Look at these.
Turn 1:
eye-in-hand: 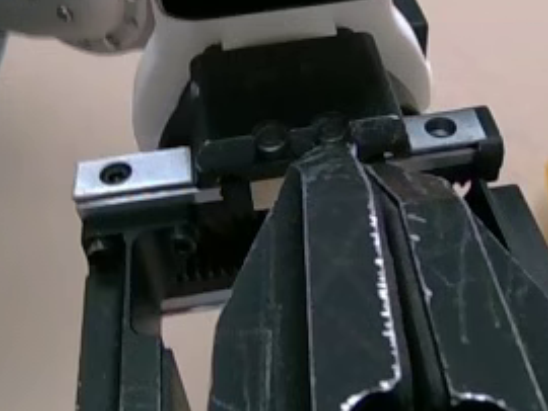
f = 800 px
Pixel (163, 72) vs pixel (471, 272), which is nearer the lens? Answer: pixel (471, 272)
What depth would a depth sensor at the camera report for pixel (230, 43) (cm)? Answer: 14.6 cm
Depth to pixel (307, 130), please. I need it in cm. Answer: 13.2 cm
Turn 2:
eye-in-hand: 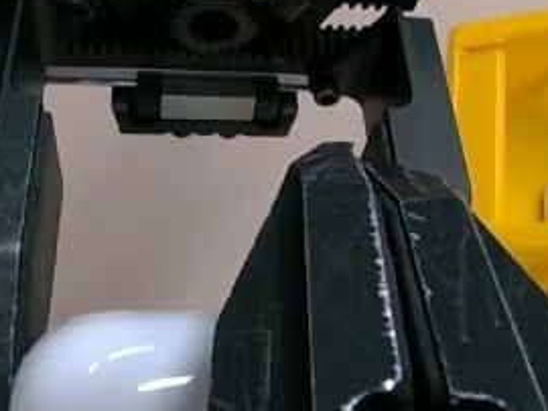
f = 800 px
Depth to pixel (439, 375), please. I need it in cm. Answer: 6.1 cm
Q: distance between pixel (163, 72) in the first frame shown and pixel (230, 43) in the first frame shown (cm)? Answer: 1.8 cm
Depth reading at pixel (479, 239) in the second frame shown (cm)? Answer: 7.3 cm
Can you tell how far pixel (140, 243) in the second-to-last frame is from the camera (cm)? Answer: 13.8 cm
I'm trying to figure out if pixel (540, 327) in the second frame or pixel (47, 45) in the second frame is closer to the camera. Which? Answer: pixel (540, 327) in the second frame
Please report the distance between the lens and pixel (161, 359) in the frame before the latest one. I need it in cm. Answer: 12.9 cm
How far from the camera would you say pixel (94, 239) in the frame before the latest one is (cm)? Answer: 13.7 cm
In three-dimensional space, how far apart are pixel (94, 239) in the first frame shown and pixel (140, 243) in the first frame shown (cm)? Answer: 0.8 cm
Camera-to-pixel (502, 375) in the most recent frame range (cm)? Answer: 6.2 cm
